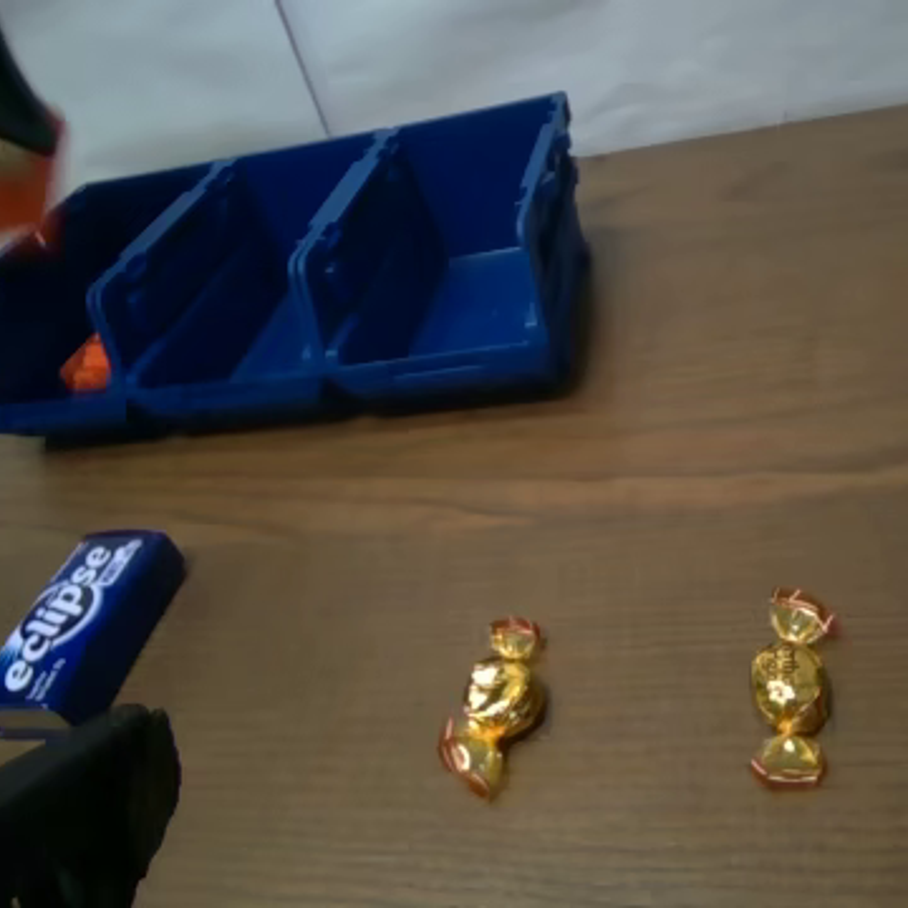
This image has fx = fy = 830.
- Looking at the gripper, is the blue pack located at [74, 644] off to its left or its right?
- Left
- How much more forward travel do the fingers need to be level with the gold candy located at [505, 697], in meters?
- 0.107 m
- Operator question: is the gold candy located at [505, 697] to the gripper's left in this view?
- Yes
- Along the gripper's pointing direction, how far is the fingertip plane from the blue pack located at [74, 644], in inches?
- 5.5 in
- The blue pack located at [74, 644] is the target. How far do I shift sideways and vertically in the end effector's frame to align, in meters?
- Left: 0.171 m, then down: 0.114 m
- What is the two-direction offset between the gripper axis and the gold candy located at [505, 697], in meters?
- Left: 0.020 m, then down: 0.101 m
